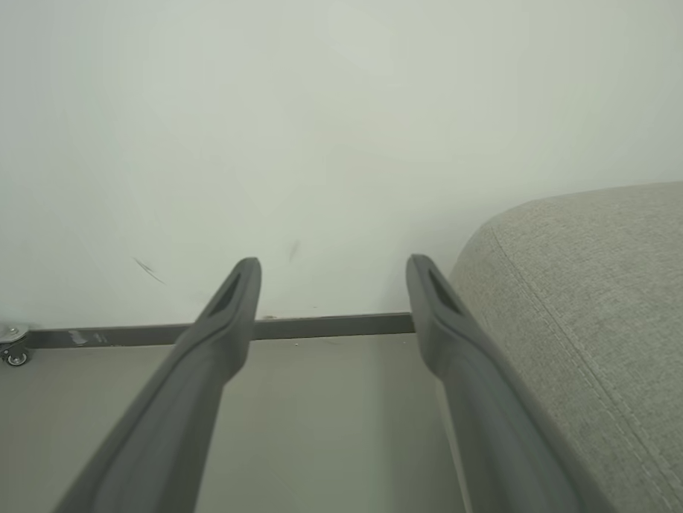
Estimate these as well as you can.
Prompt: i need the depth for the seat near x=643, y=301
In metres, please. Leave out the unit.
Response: 0.227

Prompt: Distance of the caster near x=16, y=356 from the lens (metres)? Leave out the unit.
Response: 0.707

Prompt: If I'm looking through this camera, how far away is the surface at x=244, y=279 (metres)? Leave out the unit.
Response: 0.099

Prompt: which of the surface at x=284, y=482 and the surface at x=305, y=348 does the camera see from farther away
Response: surface at x=305, y=348

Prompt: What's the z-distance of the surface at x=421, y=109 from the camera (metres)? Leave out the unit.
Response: 0.527

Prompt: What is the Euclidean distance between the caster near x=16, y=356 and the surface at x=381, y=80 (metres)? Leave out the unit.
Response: 0.880

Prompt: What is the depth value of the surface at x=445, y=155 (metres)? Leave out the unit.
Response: 0.558

